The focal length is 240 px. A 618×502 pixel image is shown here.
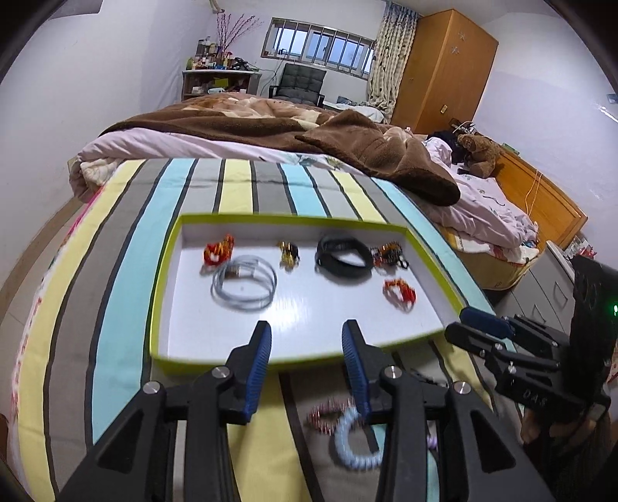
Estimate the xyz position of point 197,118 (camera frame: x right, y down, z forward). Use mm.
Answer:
(-332, -453, 571)

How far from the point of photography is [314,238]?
0.271m

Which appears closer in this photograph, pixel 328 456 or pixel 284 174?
pixel 328 456

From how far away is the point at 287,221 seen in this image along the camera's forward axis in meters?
0.250

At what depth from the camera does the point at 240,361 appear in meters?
0.086

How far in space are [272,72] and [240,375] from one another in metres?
2.833

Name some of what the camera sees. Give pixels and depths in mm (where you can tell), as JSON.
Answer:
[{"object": "wooden wardrobe", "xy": [444, 69]}, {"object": "brown blanket", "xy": [347, 143], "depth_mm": 681}, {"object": "pink beaded bracelet", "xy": [326, 417]}, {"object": "black band", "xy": [341, 256]}, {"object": "silver wire bracelet", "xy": [244, 284]}, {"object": "teddy bear", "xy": [479, 148], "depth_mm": 1071}]

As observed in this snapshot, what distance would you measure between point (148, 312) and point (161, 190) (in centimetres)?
20.5

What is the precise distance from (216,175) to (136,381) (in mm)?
307

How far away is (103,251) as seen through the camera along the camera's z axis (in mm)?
187

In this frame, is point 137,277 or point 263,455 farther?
point 137,277

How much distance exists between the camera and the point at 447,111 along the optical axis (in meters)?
1.482

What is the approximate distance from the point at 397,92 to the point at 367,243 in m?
2.581

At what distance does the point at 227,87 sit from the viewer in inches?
72.33

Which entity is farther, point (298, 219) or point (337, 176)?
point (337, 176)

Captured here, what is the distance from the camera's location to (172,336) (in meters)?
0.155

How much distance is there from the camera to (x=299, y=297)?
21.3 centimetres

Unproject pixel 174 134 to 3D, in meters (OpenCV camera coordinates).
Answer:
(-0.354, -0.357, 0.500)
